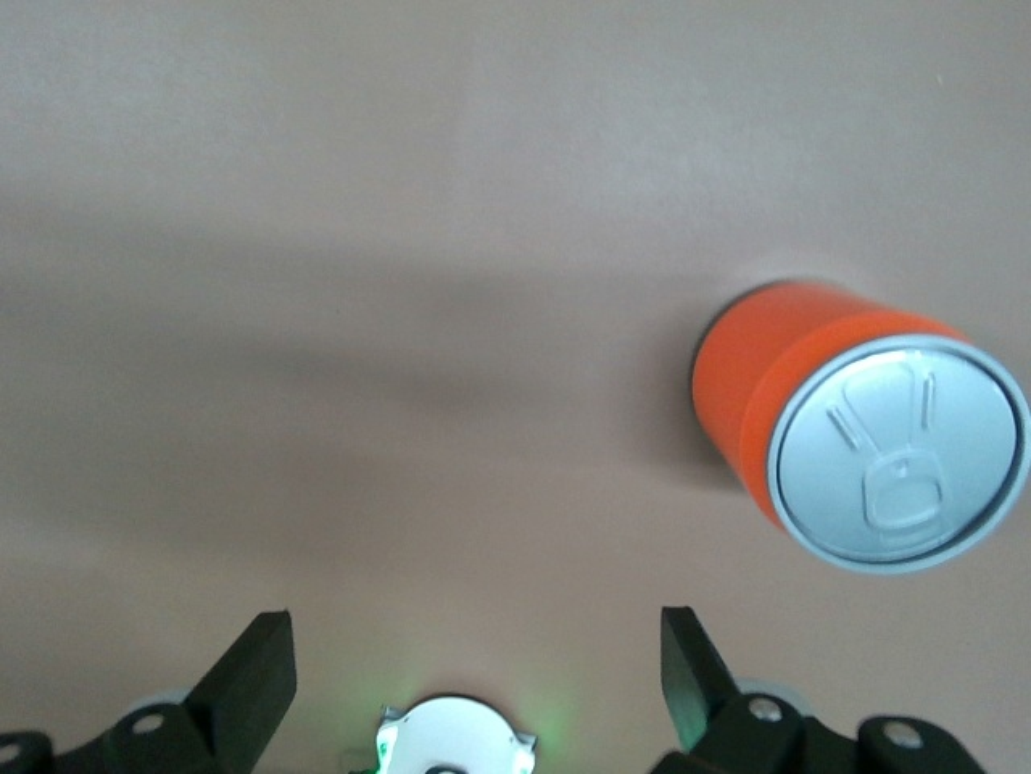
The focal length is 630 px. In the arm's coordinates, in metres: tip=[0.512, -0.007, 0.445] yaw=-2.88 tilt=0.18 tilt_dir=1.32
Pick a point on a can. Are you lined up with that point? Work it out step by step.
Can: at (872, 431)
Where the gripper would land: (546, 323)
Error right in the picture: about 0.212 m
Error up in the picture: about -0.030 m
Picture right, in the arm's axes = (cos(yaw), sin(yaw)) = (cos(-2.88), sin(-2.88)) = (-0.966, -0.259)
Picture up, in the arm's axes = (-sin(yaw), cos(yaw)) = (0.259, -0.966)
Move = error right * picture right + error up * picture up = 0.212 * (-0.966, -0.259) + (-0.030) * (0.259, -0.966) = (-0.213, -0.026) m
Target = tip + move = (0.512, -0.007) + (-0.213, -0.026) = (0.299, -0.033) m
Length of the move = sqrt((-0.213)^2 + (-0.026)^2) = 0.215 m
Lined up (within 0.02 m)? 0.215 >= 0.02, so no
